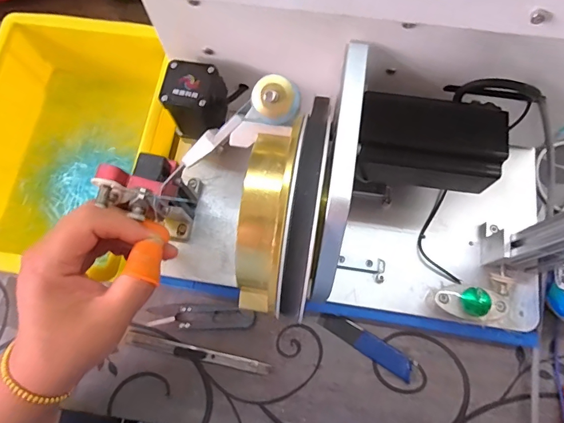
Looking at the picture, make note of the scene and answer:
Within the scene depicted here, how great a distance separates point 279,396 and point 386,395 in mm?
94

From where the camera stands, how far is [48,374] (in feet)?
0.817

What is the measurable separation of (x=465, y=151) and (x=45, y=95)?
0.442 metres

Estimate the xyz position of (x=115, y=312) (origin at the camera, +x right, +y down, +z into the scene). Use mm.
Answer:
(-103, 62, 245)

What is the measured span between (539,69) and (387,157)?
0.135 m

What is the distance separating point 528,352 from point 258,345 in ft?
0.793

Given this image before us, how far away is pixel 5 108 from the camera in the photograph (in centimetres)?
40.1

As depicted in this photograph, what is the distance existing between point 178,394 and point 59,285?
175 mm

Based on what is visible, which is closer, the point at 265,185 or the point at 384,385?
the point at 265,185

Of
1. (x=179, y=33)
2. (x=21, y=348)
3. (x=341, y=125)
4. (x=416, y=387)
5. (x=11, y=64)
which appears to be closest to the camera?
(x=341, y=125)

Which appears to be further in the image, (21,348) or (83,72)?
(83,72)

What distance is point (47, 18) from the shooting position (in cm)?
41.9

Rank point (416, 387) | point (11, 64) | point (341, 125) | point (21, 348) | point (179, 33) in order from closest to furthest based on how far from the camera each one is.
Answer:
point (341, 125) → point (21, 348) → point (179, 33) → point (416, 387) → point (11, 64)

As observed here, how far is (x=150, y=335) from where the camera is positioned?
1.234ft

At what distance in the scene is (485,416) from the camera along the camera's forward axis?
1.135 feet

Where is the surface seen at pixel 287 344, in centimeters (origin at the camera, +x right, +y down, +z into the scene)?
(0.5, 12.3, 36.6)

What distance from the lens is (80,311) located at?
24.2 centimetres

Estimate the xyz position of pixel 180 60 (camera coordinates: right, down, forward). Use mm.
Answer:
(-84, -125, 328)

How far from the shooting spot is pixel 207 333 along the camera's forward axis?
0.373m

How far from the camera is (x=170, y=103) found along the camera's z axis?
32.2cm

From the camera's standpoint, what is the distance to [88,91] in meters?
0.448

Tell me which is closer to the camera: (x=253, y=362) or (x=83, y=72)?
(x=253, y=362)

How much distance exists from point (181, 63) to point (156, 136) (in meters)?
0.067
